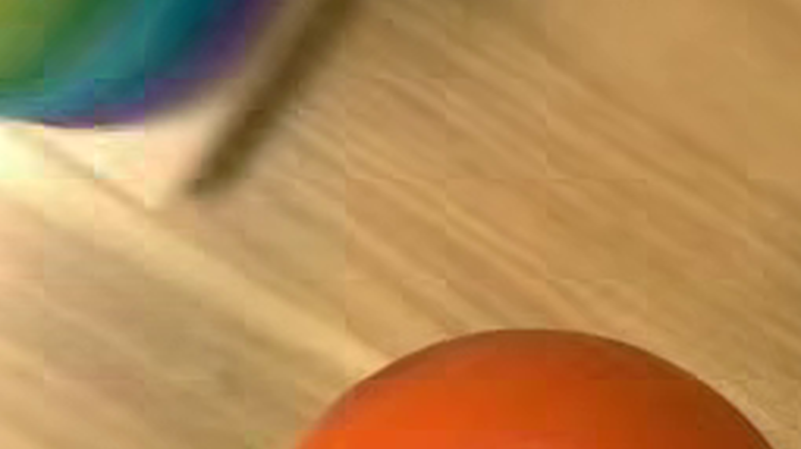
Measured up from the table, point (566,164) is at 0.0 cm.
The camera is 26.5 cm above the table.
